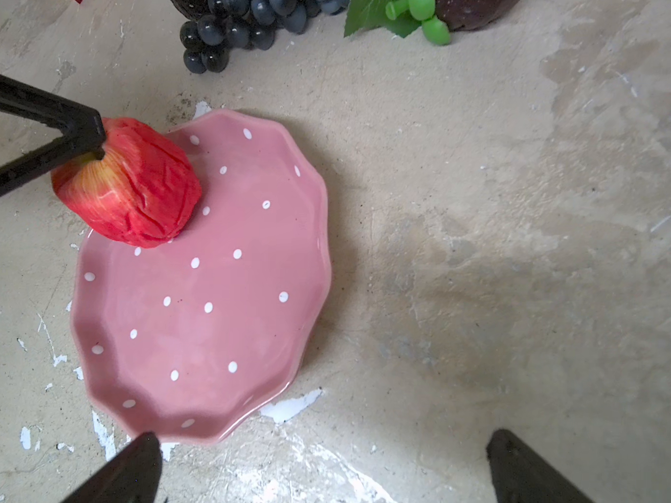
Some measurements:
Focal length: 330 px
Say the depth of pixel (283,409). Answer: 18.2 centimetres
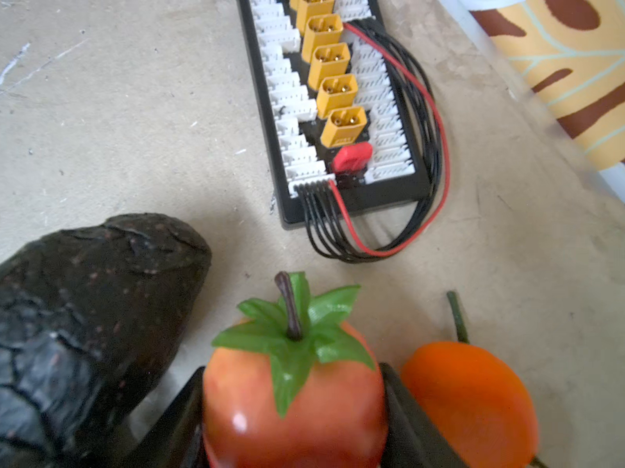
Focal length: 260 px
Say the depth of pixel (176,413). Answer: 6.8 centimetres
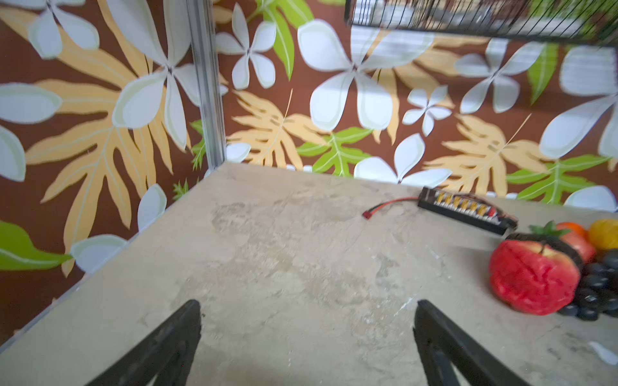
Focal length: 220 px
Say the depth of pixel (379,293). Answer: 26.0 centimetres
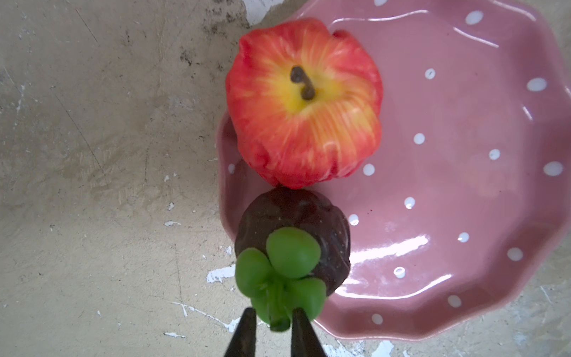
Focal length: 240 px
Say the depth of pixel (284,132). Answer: 8.6 centimetres
